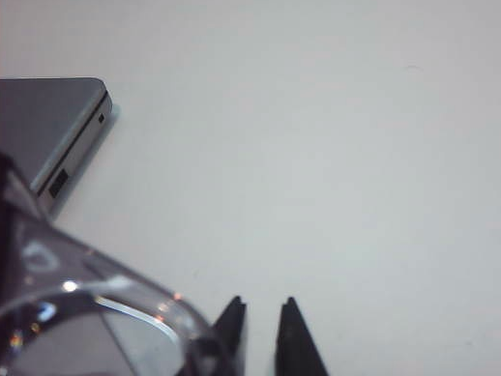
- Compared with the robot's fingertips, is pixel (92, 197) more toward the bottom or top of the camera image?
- top
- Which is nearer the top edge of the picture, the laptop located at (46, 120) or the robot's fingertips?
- the laptop located at (46, 120)
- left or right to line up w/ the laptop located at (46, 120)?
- left
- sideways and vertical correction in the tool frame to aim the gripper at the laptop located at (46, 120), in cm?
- 11.8 cm to the left, 2.0 cm down
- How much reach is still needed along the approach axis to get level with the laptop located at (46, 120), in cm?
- approx. 12.2 cm
